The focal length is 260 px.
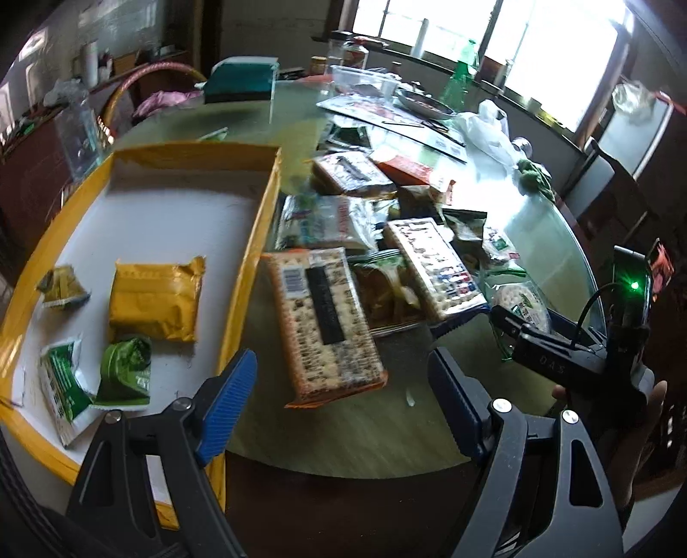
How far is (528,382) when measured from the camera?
219 millimetres

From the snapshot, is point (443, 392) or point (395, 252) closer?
point (443, 392)

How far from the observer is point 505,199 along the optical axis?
39.7 cm

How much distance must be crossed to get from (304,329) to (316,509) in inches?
5.28

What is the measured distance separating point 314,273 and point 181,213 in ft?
0.488

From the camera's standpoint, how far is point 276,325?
0.695 feet

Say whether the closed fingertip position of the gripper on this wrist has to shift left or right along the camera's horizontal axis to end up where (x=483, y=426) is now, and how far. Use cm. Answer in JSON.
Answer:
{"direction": "right", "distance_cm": 4.5}

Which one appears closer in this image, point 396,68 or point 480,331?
point 480,331

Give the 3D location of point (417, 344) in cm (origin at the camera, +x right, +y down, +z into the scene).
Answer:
(6.8, 5.5, 22.5)

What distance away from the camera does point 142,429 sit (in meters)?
0.058

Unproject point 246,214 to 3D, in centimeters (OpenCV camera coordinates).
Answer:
(-8.7, -6.4, 22.9)

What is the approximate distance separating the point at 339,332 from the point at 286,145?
292mm

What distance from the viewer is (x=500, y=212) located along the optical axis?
36.6 centimetres

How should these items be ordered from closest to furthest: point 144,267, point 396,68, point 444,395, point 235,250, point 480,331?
point 444,395
point 144,267
point 235,250
point 480,331
point 396,68

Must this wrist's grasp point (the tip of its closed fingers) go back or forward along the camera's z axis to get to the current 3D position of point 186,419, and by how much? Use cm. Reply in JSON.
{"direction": "back", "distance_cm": 6.5}

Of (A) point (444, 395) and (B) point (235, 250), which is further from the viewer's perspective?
(B) point (235, 250)

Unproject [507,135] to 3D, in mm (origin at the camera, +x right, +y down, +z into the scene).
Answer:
(498, -442, 580)

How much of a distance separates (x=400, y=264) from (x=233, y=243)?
0.140 meters

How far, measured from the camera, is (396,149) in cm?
38.6

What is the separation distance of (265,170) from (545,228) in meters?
0.493

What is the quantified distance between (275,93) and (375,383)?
1.995 ft

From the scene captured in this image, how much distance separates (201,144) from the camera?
22.8 cm

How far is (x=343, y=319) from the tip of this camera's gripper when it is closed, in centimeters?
4.2

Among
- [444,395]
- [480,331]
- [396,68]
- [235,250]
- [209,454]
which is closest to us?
[209,454]

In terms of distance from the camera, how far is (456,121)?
0.564 meters

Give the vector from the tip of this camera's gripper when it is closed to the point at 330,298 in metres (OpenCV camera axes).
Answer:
(-0.006, -0.025, 0.047)

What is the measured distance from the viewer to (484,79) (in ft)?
3.329
